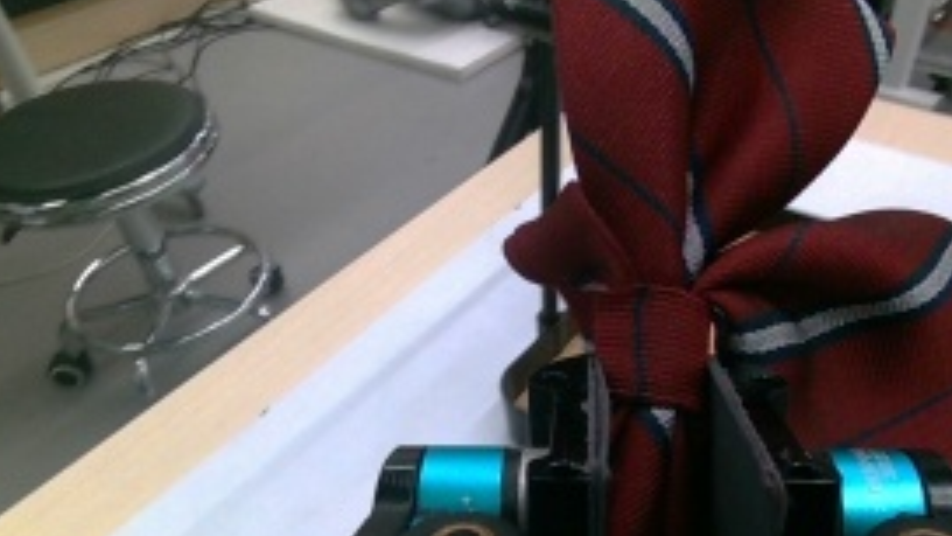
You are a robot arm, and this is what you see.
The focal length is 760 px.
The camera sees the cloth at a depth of 9cm.
